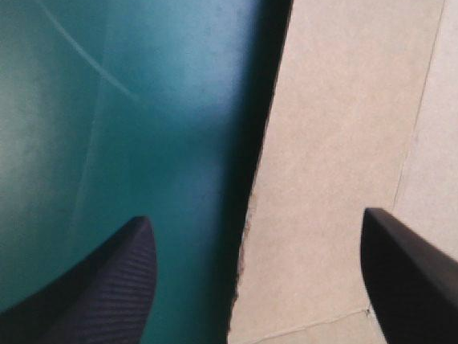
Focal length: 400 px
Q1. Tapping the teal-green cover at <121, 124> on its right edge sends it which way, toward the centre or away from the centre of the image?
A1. away from the centre

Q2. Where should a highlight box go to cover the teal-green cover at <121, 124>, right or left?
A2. left

